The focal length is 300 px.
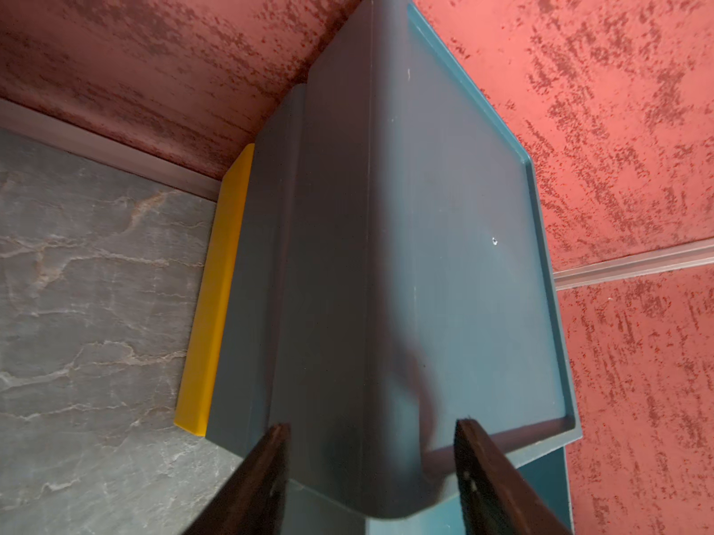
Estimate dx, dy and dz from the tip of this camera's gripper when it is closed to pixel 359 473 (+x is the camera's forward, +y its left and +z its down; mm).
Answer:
(-12, 5, 4)

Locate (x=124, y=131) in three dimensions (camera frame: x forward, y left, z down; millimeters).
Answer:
(264, 195, -107)

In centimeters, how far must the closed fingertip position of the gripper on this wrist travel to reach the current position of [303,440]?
2.7

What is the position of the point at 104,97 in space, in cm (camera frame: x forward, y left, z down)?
(23.2, 18.6, -11.8)

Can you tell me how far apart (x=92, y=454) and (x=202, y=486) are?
0.08 metres

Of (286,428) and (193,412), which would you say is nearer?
(286,428)

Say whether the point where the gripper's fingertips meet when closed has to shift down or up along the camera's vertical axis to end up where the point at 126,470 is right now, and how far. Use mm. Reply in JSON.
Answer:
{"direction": "down", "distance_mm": 81}

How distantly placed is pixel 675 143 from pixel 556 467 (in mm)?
290

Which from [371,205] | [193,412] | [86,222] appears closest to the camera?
[371,205]

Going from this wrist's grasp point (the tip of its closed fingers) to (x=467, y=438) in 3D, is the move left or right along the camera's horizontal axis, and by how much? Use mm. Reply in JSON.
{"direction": "right", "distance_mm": 25}

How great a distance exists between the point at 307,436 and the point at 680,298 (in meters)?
0.73

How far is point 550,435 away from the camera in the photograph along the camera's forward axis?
0.499ft

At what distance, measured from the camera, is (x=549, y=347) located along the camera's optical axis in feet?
0.63

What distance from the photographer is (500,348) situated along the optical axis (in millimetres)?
143

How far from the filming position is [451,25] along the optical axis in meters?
0.17

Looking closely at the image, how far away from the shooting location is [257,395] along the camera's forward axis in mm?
143

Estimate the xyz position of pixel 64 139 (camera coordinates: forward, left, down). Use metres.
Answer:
(0.240, 0.221, -0.091)

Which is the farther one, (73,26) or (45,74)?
(45,74)

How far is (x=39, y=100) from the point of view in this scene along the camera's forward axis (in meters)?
0.24

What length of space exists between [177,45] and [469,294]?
223 millimetres

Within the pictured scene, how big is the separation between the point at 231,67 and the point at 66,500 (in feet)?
0.91

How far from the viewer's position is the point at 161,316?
249mm

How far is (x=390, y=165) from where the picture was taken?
0.374 feet

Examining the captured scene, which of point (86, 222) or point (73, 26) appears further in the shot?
point (86, 222)

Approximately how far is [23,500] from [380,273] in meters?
0.25

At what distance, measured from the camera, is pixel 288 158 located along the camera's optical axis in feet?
0.59

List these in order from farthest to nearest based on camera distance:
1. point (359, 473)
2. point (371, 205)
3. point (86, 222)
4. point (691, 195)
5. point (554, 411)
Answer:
point (691, 195) → point (86, 222) → point (554, 411) → point (371, 205) → point (359, 473)
